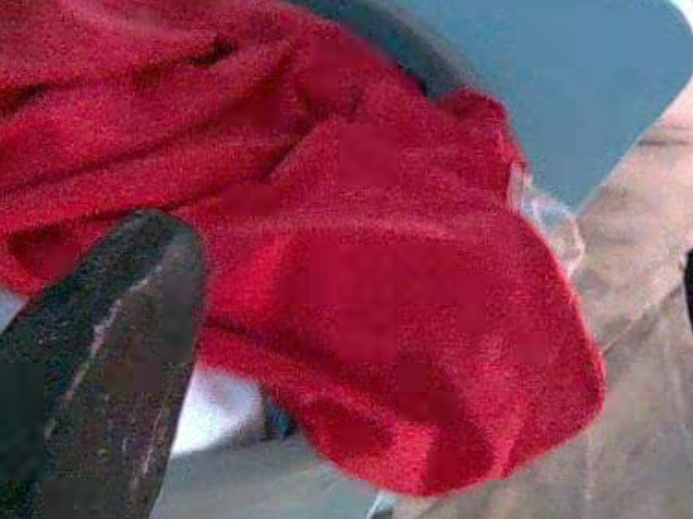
| pixel (216, 4) or pixel (292, 341) in front | Pixel (292, 341) |
| pixel (260, 24)/pixel (441, 183) closer to camera | Pixel (441, 183) |
| depth reading for pixel (72, 80) | 23.2 cm |
| pixel (417, 484) distance from lens | 21.6 cm |
| pixel (258, 453) camera distance | 21.1 cm |
| estimated 3D distance, pixel (216, 4) to pixel (292, 341) | 17.7 cm |
| straight-line distance pixel (441, 183) to pixel (260, 24) | 13.3 cm |
